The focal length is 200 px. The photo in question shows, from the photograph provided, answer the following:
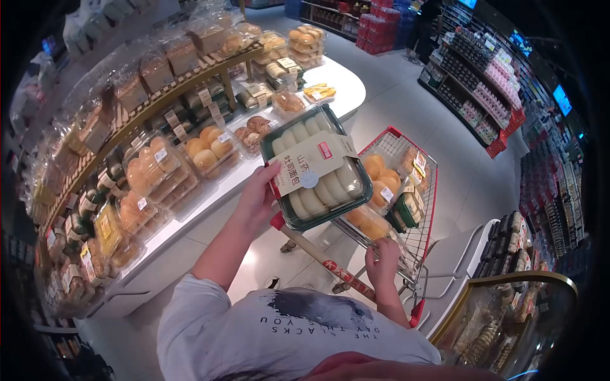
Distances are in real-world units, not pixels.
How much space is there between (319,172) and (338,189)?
0.139ft

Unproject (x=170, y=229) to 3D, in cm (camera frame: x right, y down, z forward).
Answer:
(-56.6, 18.3, 71.3)

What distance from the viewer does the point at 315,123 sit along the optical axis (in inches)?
13.27

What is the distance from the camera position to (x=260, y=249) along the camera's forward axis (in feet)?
4.254

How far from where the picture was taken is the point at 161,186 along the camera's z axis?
22.94 inches

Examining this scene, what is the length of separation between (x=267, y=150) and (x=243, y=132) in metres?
0.532

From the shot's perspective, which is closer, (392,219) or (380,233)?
(380,233)

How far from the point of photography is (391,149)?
104.9cm

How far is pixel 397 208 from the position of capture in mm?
735

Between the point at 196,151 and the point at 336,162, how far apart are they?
2.146 ft

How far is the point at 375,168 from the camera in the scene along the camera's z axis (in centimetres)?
70.1

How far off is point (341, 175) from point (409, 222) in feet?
1.965

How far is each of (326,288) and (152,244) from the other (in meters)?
1.120

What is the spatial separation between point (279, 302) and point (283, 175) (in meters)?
0.212

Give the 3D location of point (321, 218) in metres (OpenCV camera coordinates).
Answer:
(0.039, 0.053, 0.332)

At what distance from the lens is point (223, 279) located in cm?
32.4

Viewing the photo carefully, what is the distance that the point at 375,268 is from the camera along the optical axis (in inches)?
14.47

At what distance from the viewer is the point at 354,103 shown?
104.2 cm

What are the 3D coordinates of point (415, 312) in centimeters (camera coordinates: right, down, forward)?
(32.8, 34.9, 39.0)
